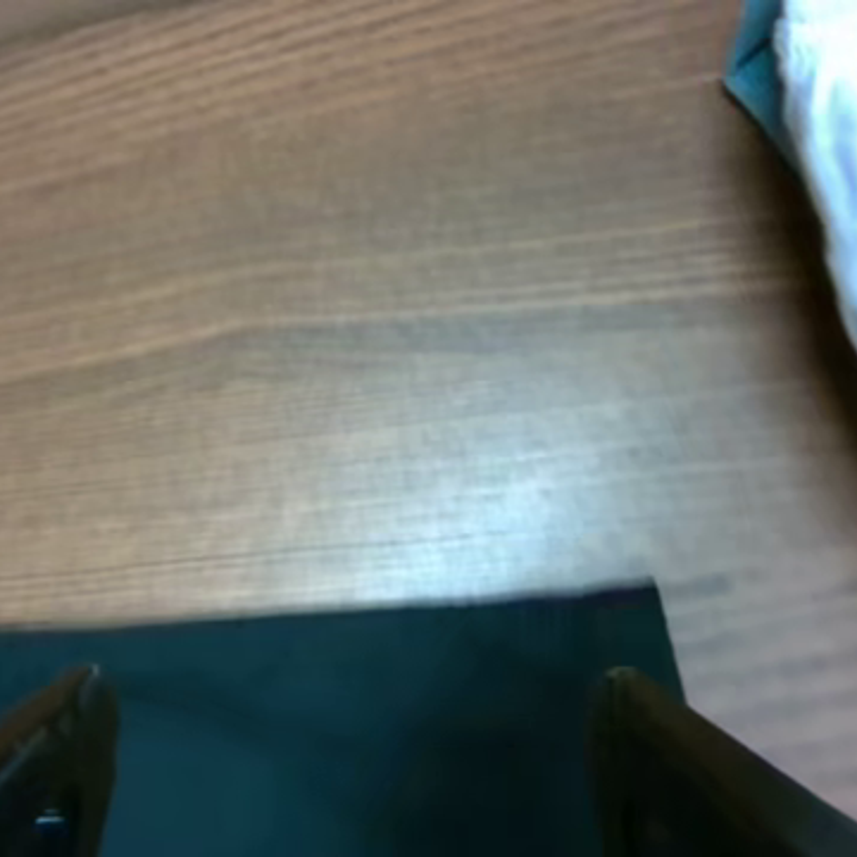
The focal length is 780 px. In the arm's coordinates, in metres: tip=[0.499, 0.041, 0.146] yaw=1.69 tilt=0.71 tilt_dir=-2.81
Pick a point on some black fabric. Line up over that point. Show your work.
Black fabric: pixel (341, 734)
Spot straight below the gripper: (437, 663)
Error right in the picture ≈ -0.031 m
Error up in the picture ≈ -0.021 m
Picture right, in the arm's axes = (cos(yaw), sin(yaw)) = (cos(1.69), sin(1.69)) = (-0.119, 0.993)
Picture up, in the arm's axes = (-sin(yaw), cos(yaw)) = (-0.993, -0.119)
Move = error right * picture right + error up * picture up = -0.031 * (-0.119, 0.993) + (-0.021) * (-0.993, -0.119) = (0.025, -0.028) m
Goal = tip + move = (0.499, 0.041) + (0.025, -0.028) = (0.524, 0.013) m
Distance to move = sqrt(0.025^2 + (-0.028)^2) = 0.038 m
Lined up already (within 0.02 m)? 0.038 >= 0.02, so no
